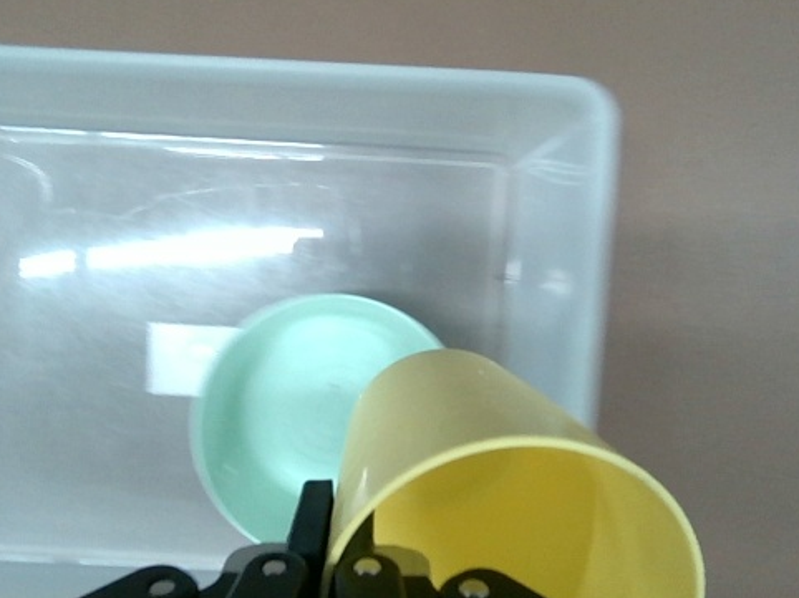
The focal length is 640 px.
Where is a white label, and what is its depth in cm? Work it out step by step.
Location: (179, 356)
Edge pixels: (187, 397), (191, 326)
Size in the image = √((191 − 187)² + (397 − 326)²) = 71 px
Real size ≈ 3.6 cm
Depth = focal length × real size ÷ size in the image = 640 × 3.6 ÷ 71 = 32.5 cm
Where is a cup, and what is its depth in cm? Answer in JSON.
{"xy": [537, 527], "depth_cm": 18.1}
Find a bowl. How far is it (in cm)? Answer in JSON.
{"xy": [280, 413], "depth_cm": 32.5}
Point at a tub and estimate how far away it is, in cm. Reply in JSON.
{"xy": [256, 83], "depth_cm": 22.8}
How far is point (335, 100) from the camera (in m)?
0.244
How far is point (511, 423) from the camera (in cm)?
12.8
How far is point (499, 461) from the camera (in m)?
0.202
